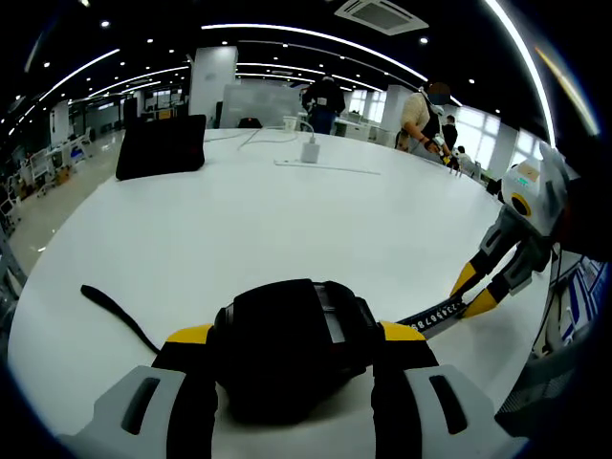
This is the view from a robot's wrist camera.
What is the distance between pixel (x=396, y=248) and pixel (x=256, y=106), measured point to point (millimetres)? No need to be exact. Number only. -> 1083
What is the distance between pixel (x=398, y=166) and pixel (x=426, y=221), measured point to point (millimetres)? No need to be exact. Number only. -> 449
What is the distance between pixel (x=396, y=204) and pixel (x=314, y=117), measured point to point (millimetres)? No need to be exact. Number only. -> 2540
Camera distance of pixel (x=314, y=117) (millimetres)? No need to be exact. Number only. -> 2429
